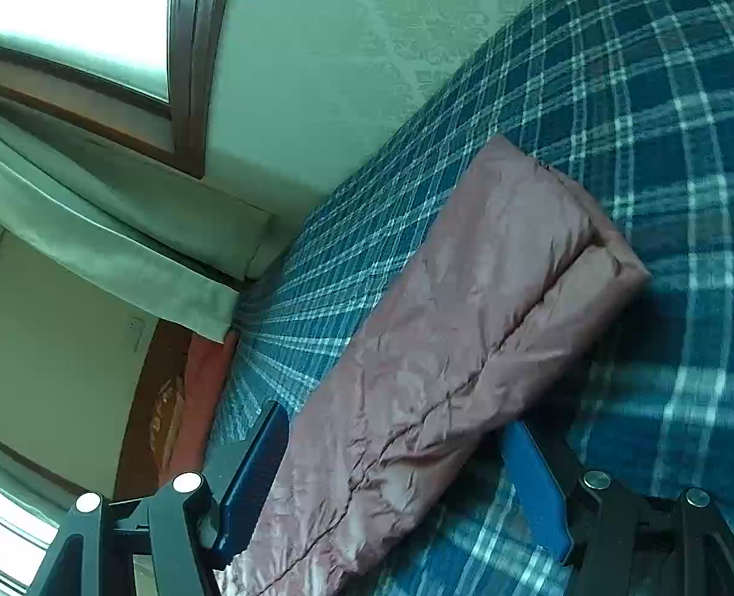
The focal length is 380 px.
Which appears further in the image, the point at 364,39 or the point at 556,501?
the point at 364,39

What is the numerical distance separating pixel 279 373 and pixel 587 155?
417 mm

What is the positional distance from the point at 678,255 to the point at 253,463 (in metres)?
0.137

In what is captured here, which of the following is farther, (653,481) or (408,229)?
(408,229)

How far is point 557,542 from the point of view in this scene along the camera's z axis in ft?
0.191

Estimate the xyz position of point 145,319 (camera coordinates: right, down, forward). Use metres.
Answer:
(-1.077, 0.095, 1.598)

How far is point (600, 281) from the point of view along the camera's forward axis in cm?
8.4

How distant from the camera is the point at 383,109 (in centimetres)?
41.7

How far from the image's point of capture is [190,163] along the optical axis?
69.1 centimetres

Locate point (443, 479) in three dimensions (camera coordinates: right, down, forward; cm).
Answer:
(2.7, 6.5, 12.3)

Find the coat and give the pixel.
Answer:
[448,316]

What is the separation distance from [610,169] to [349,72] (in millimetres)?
349

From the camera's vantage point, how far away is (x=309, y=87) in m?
0.419

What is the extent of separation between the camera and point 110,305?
5.047 ft

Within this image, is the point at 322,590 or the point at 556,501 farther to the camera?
the point at 322,590

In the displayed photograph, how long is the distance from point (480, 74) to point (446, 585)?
1.151 ft

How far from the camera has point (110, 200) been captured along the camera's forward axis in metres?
0.700

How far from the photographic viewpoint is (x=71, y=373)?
1.423 meters
